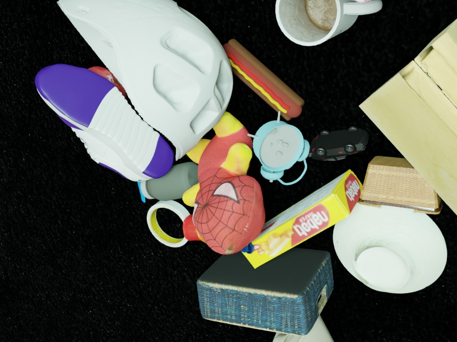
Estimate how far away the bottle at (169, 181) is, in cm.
85.6
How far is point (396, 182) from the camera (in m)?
0.661
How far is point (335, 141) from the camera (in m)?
0.700
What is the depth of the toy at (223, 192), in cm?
73.6
